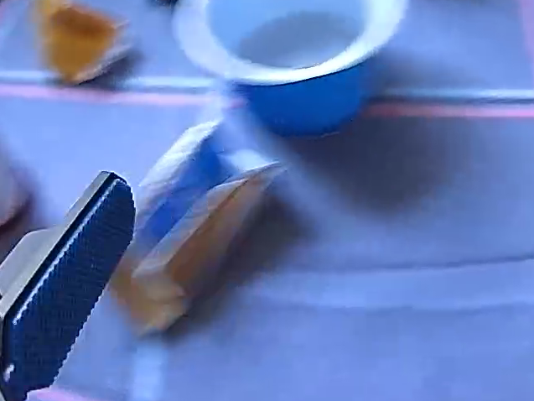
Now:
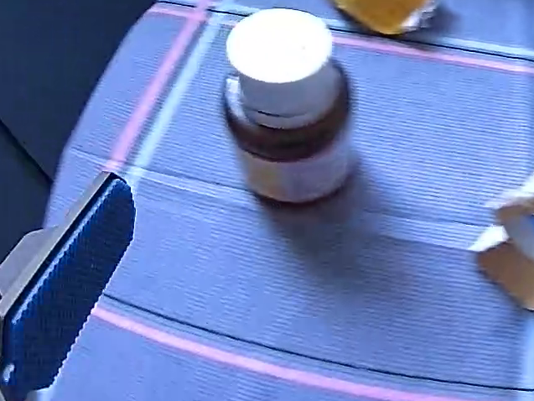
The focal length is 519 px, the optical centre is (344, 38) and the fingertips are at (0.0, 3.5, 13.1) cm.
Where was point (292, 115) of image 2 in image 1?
out of view
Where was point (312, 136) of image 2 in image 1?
out of view
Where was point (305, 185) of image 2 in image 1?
out of view
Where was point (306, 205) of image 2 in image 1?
out of view
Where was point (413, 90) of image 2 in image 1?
[78, 134]
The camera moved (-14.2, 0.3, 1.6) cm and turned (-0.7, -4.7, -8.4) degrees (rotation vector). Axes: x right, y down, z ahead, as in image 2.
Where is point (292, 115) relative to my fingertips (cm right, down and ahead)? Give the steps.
Same point in image 1: out of view, so can't triangulate
Depth by eye ≈ 15.2 cm
Right of the camera = (x - centre x) × depth / focal length = (292 - 344) × 15.2 / 519 = -1.5 cm
Down from the camera = (y - centre y) × depth / focal length = (115 - 38) × 15.2 / 519 = 2.3 cm
From the fingertips = (right, down, depth) - fingertips = (-1.5, 2.3, 15.2) - (0.0, 3.5, 13.1) = (-1.5, -1.2, 2.1) cm
If I closed now, would that point be between the fingertips? no
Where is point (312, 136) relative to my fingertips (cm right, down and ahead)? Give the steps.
Same point in image 1: out of view, so can't triangulate
Depth by eye ≈ 15.7 cm
Right of the camera = (x - centre x) × depth / focal length = (312 - 344) × 15.7 / 519 = -1.0 cm
Down from the camera = (y - centre y) × depth / focal length = (136 - 38) × 15.7 / 519 = 3.0 cm
From the fingertips = (right, down, depth) - fingertips = (-1.0, 3.0, 15.7) - (0.0, 3.5, 13.1) = (-1.0, -0.5, 2.6) cm
If I closed now, would that point be between the fingertips? no
